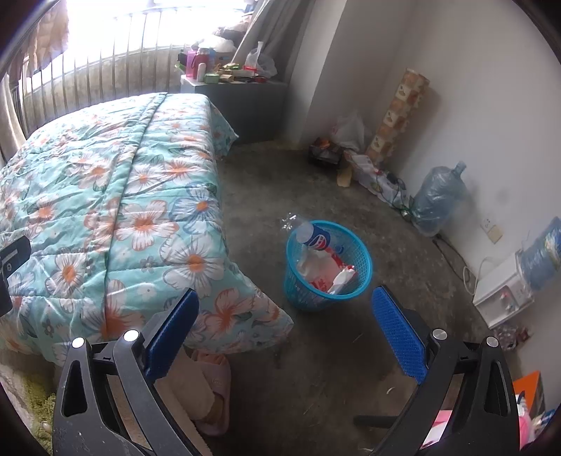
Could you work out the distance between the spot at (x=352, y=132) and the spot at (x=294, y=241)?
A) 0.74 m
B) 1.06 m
B)

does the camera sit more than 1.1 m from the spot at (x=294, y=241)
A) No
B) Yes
A)

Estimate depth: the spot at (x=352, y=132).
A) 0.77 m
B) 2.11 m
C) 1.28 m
C)

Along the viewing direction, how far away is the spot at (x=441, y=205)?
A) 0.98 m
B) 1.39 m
A)

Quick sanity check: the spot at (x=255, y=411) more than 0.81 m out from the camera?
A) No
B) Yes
A)

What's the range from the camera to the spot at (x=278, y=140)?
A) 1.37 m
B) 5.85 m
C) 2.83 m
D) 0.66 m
A)

